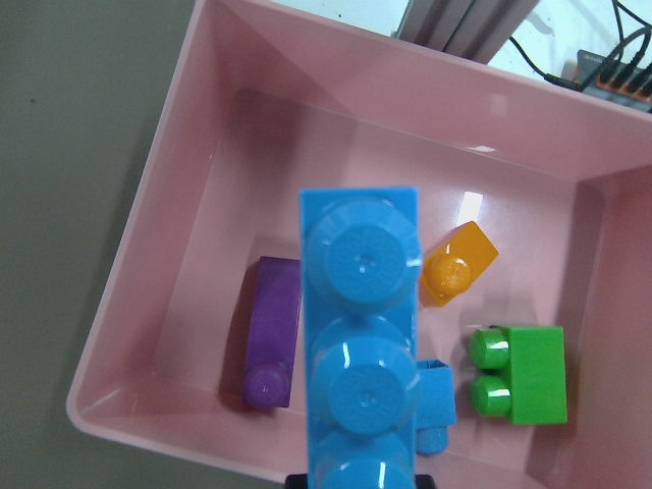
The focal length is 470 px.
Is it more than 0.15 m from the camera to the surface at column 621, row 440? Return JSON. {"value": true}
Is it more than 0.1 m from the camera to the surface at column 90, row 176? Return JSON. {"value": true}
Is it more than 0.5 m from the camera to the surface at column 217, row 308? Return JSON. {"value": false}
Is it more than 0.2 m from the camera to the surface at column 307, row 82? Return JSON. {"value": true}
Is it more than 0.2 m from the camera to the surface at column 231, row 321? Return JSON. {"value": true}
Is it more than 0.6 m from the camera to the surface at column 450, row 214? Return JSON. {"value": false}
